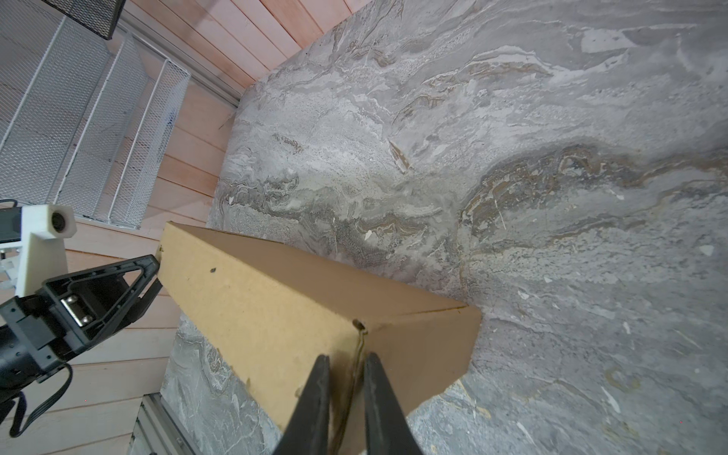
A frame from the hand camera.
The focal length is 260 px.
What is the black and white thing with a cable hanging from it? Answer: It is part of a robot arm with a gripper.
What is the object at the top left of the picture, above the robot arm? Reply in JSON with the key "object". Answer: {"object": "wire mesh basket"}
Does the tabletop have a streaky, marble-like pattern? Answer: Yes, it does.
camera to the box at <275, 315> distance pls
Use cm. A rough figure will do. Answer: Roughly 12 centimeters from the viewpoint.
